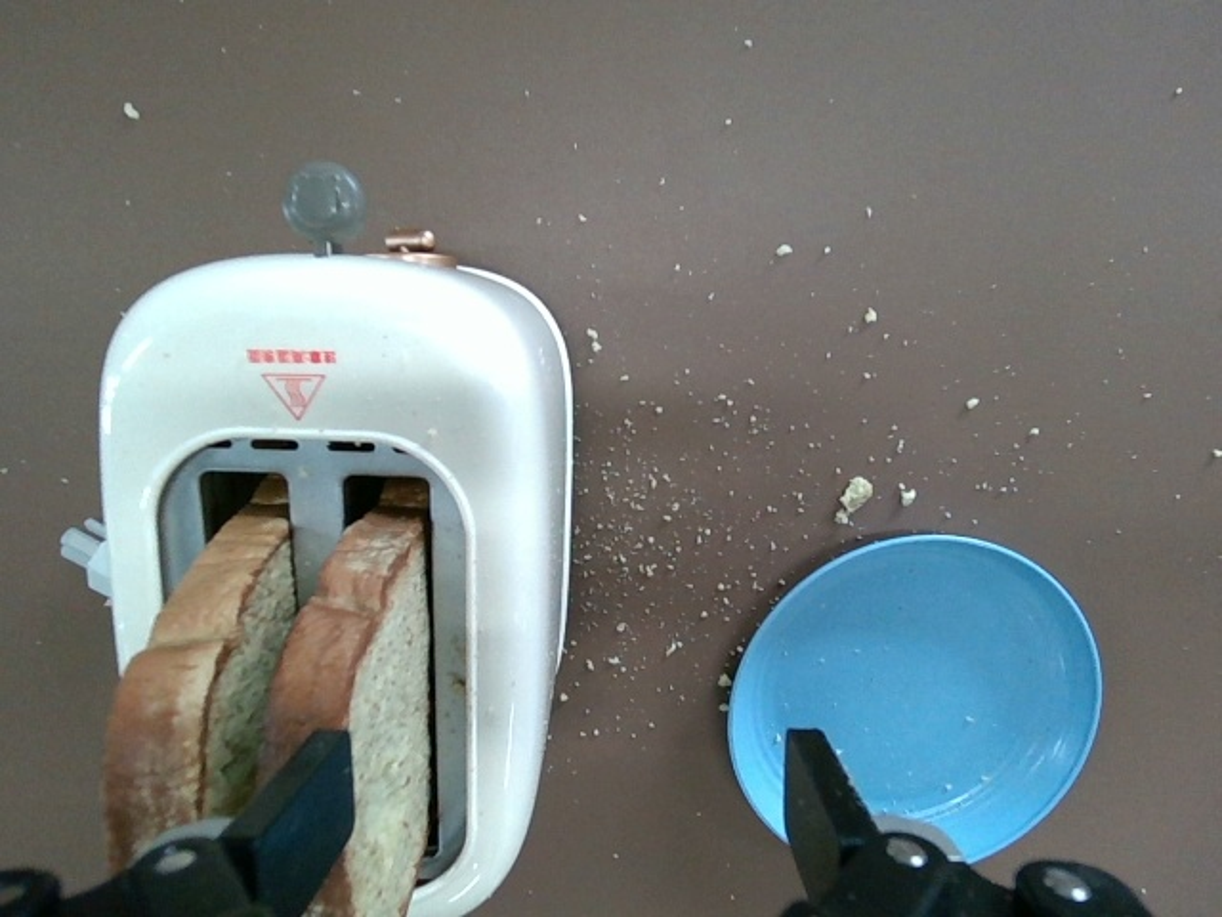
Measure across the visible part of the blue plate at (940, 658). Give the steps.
Physical size ≈ 19.2 cm
Edges: (740, 671), (1098, 715)
Size in the image = √((1098 - 740)² + (715 - 671)²) = 361 px
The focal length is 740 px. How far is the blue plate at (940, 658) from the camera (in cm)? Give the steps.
Depth = focal length × physical size / size in the image = 740 × 19.2 / 361 = 39.4 cm
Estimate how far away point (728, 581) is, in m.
0.391
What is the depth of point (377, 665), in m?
0.175
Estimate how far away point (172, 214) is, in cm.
34.3
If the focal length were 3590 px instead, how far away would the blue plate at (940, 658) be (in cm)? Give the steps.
Depth = focal length × physical size / size in the image = 3590 × 19.2 / 361 = 190.9 cm
